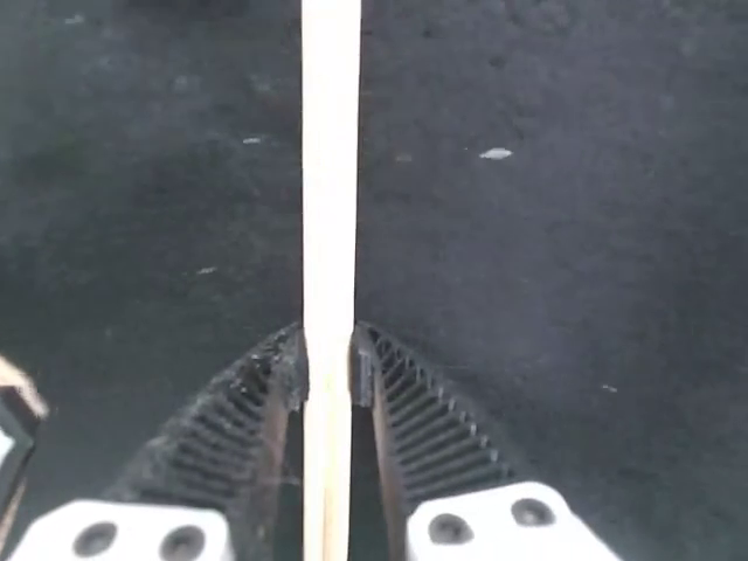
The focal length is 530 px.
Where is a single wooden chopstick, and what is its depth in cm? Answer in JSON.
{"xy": [329, 175], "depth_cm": 11.8}
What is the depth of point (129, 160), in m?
0.12
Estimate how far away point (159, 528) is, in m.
0.07
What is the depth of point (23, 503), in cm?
13.9
